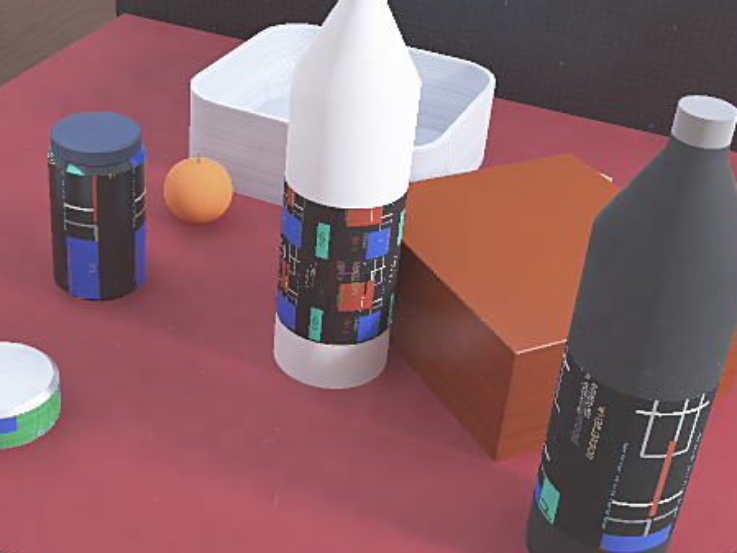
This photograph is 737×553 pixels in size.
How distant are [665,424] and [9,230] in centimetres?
61.8

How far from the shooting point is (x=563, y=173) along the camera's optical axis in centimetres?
103.4

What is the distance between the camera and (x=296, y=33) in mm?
1298

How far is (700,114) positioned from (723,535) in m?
0.327

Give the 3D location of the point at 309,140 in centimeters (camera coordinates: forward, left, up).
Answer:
(81.1, 4.0, 9.1)

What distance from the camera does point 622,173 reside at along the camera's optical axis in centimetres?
125.8

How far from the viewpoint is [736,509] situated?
0.843 metres

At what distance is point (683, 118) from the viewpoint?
2.059ft

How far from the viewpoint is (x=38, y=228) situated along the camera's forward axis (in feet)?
3.485

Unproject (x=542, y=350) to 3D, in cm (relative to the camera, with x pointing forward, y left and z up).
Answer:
(81.8, -11.5, -4.9)

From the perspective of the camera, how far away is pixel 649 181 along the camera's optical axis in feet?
2.122

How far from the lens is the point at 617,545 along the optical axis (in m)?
0.737

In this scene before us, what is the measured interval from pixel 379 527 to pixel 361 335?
155 millimetres

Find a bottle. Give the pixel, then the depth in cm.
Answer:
[642,361], 66.7 cm
